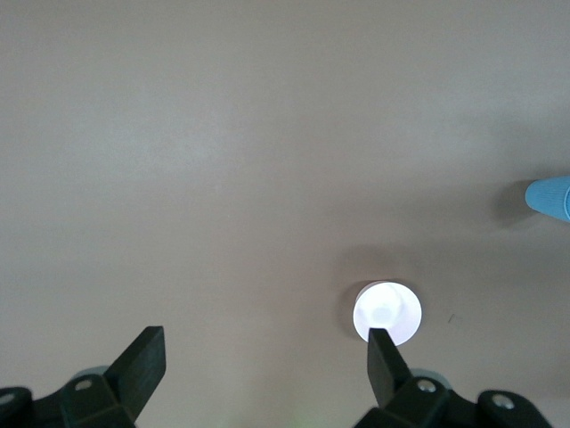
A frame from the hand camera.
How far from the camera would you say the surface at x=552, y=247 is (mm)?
The scene depth at the surface at x=552, y=247 is 620 millimeters.
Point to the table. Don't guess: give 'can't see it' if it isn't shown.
x=267, y=357
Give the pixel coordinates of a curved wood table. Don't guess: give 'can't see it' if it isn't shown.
can't see it
